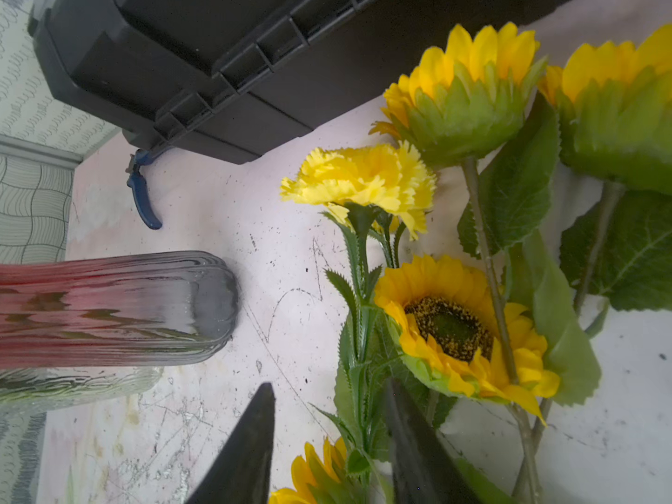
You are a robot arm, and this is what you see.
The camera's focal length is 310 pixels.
The lateral correction needed for the frilly yellow carnation at column 361, row 183 is to the right.
In the pointing direction, the distance still to close between the jaws and the frilly yellow carnation at column 361, row 183 is 0.06 meters.
